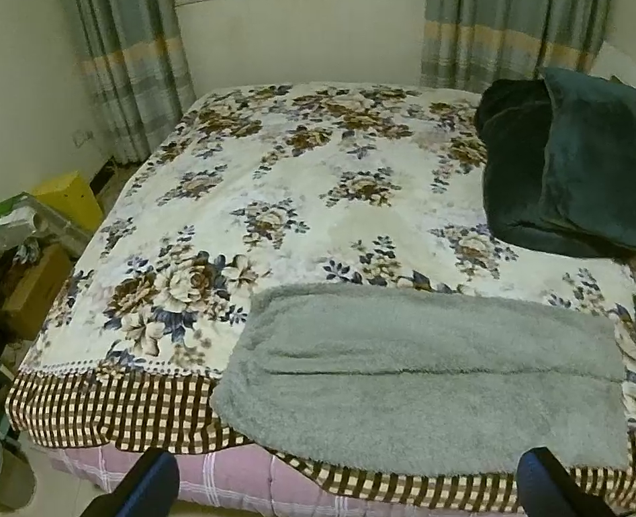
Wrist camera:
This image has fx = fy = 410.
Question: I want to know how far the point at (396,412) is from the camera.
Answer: 68.4 centimeters

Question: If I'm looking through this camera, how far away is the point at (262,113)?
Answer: 155.4 centimeters

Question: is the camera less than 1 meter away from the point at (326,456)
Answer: yep

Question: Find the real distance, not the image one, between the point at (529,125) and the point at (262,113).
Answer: 98.3 centimeters

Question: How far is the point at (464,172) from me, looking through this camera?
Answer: 121.0 centimeters

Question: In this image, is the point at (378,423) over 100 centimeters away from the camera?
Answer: nope

